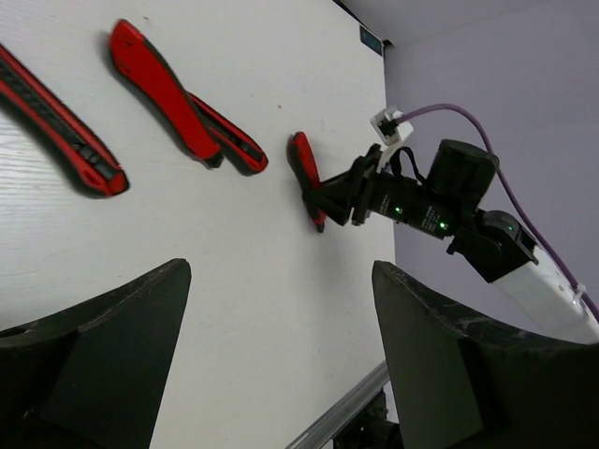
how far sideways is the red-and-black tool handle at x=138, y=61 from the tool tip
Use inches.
Close to 5.2 inches left.
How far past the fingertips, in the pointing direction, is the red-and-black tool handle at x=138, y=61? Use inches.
About 9.2 inches, forward only.
